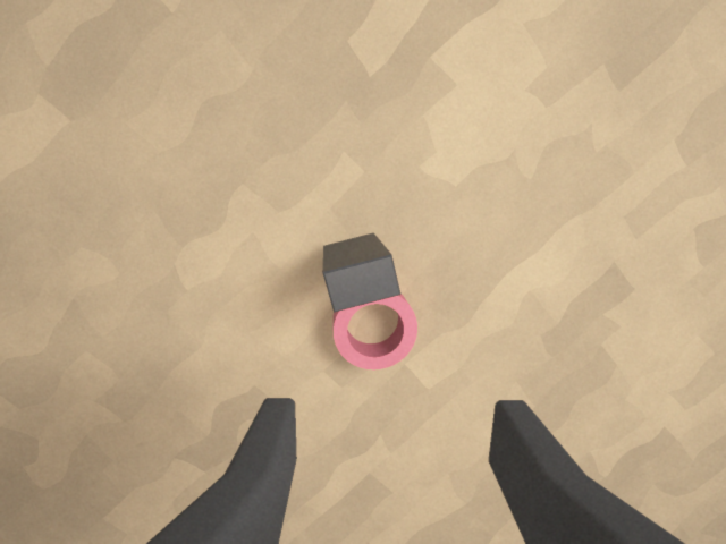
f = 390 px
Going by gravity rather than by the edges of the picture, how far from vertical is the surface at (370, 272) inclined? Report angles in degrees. 90°.
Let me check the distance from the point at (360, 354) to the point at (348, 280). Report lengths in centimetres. 7 centimeters.
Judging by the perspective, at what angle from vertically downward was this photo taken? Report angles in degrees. 15°.
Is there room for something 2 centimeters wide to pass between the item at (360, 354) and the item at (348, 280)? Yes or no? No.
